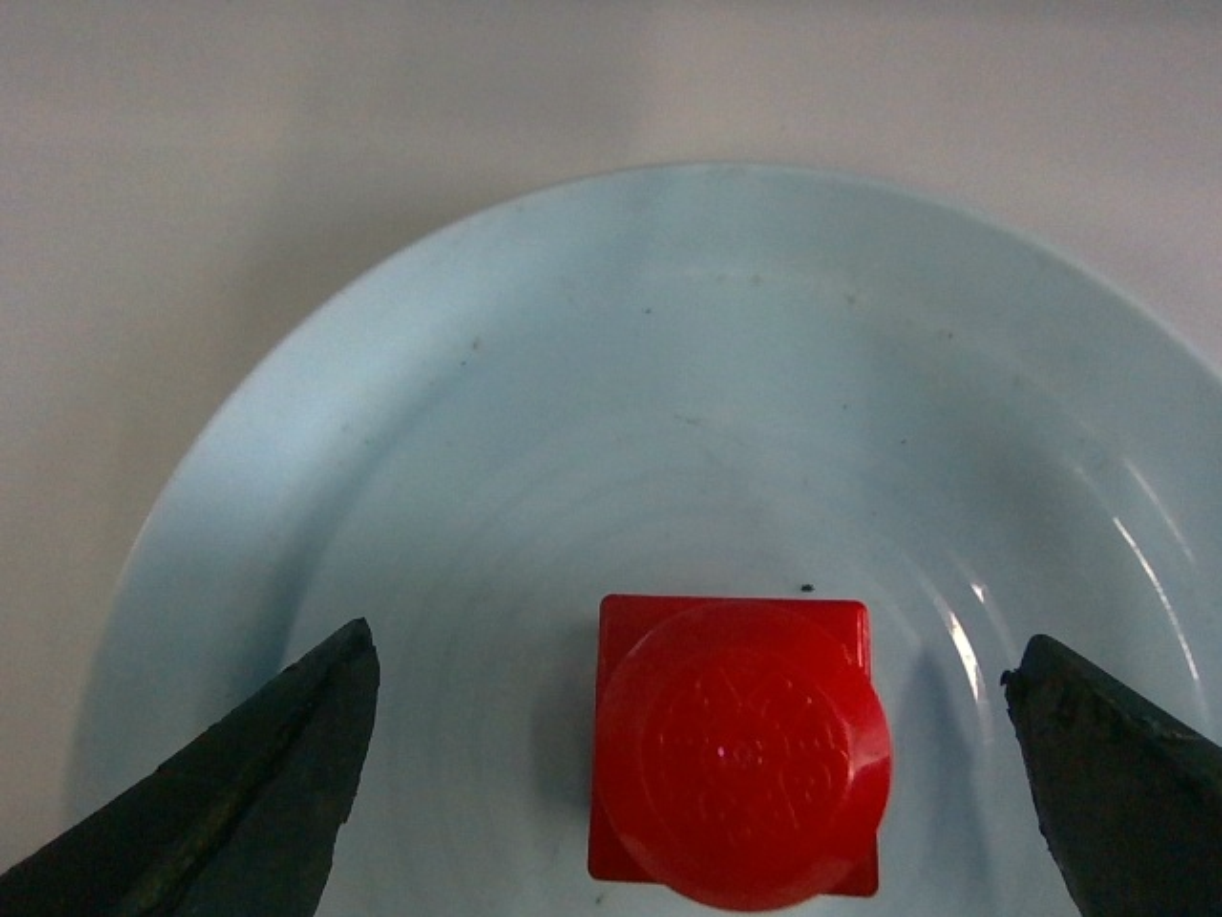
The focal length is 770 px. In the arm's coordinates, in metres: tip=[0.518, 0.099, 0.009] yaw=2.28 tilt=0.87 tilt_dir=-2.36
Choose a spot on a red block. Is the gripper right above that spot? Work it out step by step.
Red block: at (736, 749)
Spot straight below the gripper: (691, 643)
Gap right in the image ≈ 0.004 m
Gap up in the image ≈ -0.014 m
Image right, in the arm's axes = (cos(yaw), sin(yaw)) = (cos(2.28), sin(2.28)) = (-0.651, 0.759)
Image up, in the arm's axes = (-sin(yaw), cos(yaw)) = (-0.759, -0.651)
Move = gap right × image right + gap up × image up = 0.004 × (-0.651, 0.759) + (-0.014) × (-0.759, -0.651) = (0.008, 0.012) m
Target = tip + move = (0.518, 0.099) + (0.008, 0.012) = (0.526, 0.111) m
Distance to move = √(0.008² + 0.012²) = 0.014 m
Lined up (within 0.02 m)? 0.014 < 0.02, so yes
